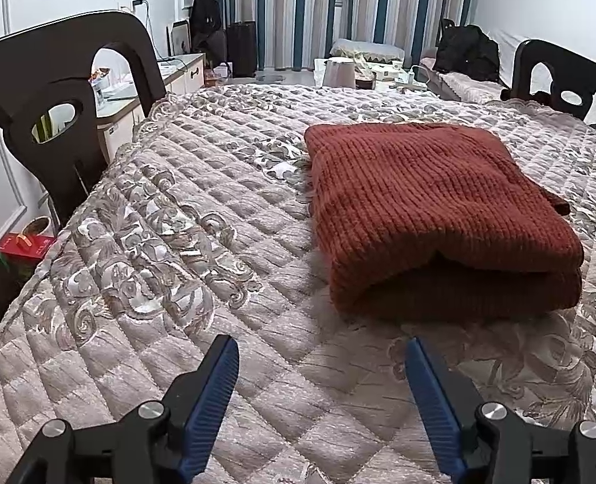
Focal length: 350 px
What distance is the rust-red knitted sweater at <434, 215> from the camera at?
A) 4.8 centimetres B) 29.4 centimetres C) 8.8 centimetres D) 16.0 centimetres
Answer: D
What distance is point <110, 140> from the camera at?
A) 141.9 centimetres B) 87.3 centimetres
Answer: A
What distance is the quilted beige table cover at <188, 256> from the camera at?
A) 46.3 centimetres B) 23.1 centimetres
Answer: B
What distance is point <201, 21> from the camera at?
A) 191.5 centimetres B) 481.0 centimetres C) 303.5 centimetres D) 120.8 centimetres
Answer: C
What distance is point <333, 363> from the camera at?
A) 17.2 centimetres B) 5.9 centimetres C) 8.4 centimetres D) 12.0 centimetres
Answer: A
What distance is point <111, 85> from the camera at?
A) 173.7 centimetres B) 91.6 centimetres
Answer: A
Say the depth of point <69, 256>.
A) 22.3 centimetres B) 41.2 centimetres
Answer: A
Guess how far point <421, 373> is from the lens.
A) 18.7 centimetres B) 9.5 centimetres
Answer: B
